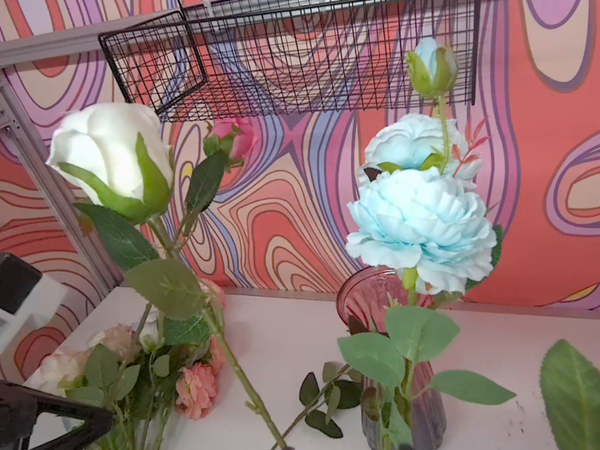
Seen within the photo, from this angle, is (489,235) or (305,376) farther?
(305,376)

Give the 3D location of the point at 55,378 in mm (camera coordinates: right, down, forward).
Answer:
(-347, 207, 601)

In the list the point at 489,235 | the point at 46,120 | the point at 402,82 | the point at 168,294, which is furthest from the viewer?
the point at 46,120

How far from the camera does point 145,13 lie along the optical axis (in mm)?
616

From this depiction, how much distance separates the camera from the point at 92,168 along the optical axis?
20.8 centimetres

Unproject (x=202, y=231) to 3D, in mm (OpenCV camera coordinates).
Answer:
(-189, 14, 807)

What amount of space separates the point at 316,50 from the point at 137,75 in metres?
0.306

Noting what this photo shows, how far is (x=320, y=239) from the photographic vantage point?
71.1 centimetres

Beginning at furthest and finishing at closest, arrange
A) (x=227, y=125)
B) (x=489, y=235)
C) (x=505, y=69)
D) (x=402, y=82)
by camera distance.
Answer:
(x=227, y=125), (x=402, y=82), (x=505, y=69), (x=489, y=235)

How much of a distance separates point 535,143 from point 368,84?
23.5 centimetres

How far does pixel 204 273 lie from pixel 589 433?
0.786 meters

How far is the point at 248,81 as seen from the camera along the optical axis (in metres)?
0.613

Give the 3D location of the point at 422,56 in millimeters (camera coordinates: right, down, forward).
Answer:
(71, -91, 228)

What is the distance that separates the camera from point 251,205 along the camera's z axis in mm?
730

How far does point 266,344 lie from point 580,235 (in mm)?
509

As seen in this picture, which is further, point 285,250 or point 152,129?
point 285,250

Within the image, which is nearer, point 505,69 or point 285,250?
point 505,69

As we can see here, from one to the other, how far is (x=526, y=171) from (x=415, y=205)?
0.431 metres

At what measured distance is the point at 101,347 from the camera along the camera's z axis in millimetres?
626

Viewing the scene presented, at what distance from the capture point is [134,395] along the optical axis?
24.23 inches

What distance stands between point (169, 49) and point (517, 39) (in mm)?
486

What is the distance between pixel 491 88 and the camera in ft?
1.607

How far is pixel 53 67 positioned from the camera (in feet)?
2.367
